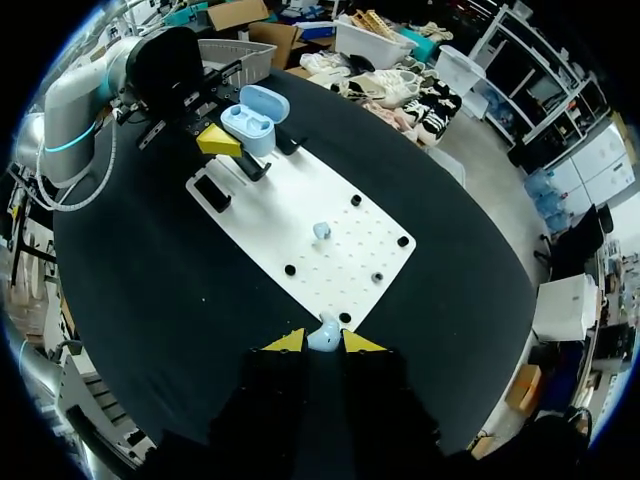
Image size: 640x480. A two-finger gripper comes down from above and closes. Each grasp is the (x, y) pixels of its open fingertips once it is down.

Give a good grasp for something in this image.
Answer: [[202, 208], [225, 184]]

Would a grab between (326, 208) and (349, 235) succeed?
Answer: No

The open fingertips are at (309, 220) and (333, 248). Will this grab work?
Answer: Yes

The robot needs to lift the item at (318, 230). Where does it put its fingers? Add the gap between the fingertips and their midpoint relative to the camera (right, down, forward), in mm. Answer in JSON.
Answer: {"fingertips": [[309, 222], [333, 244]], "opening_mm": 38, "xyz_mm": [-4, -20, 243]}

